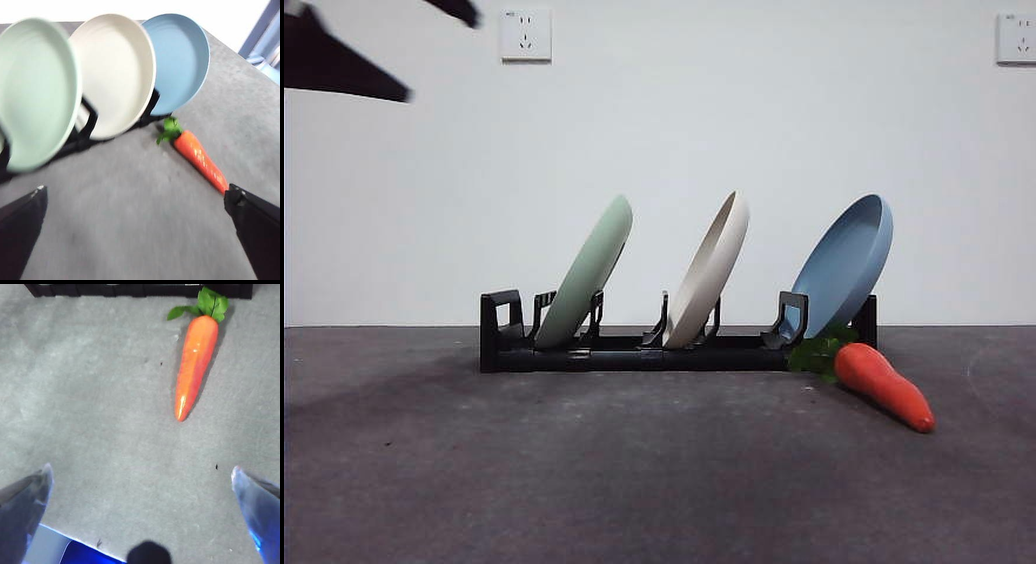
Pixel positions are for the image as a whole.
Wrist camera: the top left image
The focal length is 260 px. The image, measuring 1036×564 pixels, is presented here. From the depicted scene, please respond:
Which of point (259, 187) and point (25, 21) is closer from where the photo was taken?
point (25, 21)

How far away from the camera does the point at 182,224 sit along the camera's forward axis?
1.346 feet

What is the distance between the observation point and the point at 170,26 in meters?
0.533

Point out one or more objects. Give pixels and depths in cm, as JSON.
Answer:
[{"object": "blue plate", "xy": [180, 57], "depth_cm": 52.8}, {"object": "green plate", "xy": [29, 93], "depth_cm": 38.2}, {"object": "carrot", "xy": [199, 159], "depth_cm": 48.9}]

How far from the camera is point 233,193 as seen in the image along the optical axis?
12.8 cm

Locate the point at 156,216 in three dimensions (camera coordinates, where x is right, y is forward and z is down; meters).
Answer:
(0.025, 0.407, 0.117)

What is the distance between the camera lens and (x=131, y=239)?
1.214ft

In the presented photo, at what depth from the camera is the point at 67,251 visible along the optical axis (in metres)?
0.335

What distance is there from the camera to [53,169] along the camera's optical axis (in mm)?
410

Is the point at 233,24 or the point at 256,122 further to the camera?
the point at 233,24

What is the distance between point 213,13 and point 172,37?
29.16 inches

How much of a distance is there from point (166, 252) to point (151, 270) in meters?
0.034

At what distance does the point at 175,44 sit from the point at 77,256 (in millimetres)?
421

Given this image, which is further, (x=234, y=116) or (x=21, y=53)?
(x=234, y=116)

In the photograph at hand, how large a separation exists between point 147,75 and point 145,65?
0.057 feet

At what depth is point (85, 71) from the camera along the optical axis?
47.0 cm

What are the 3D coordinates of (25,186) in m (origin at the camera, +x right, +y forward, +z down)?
(-0.162, 0.377, 0.066)

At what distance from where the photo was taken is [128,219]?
1.277 ft
